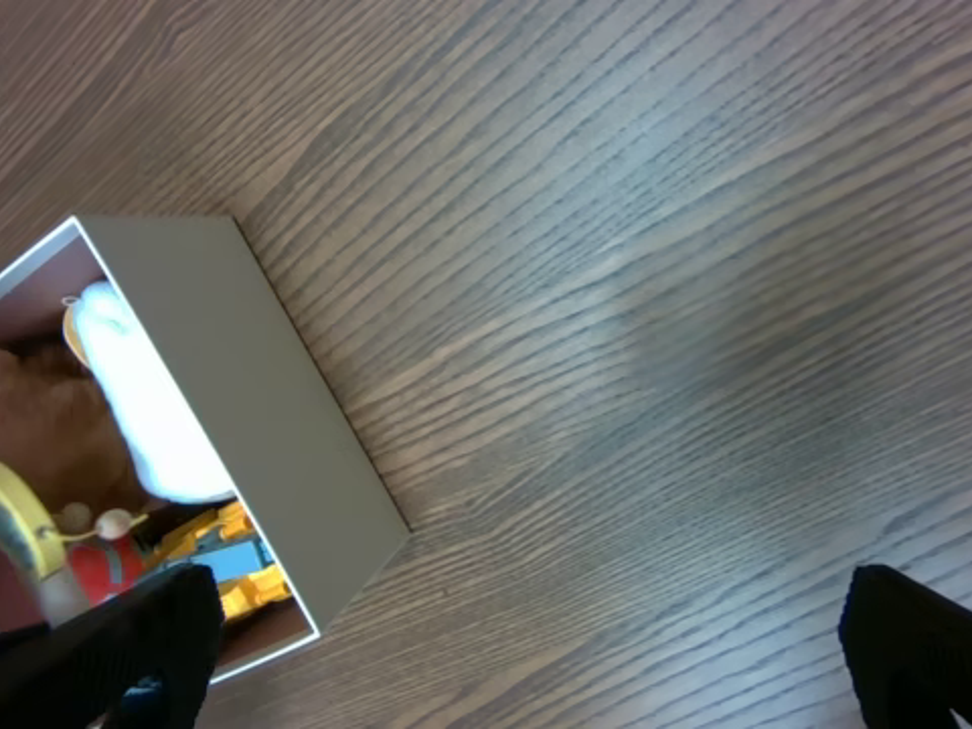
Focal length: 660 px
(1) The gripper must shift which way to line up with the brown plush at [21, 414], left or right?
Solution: left
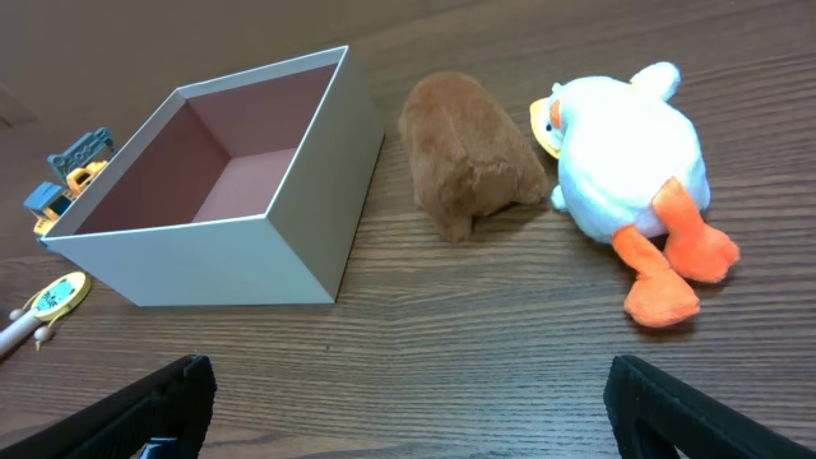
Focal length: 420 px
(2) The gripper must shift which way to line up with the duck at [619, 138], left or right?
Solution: right
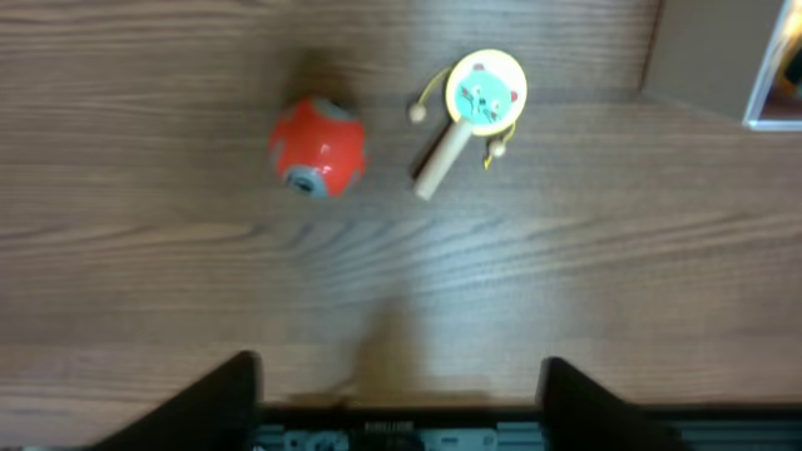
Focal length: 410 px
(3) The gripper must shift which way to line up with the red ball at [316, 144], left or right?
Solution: left
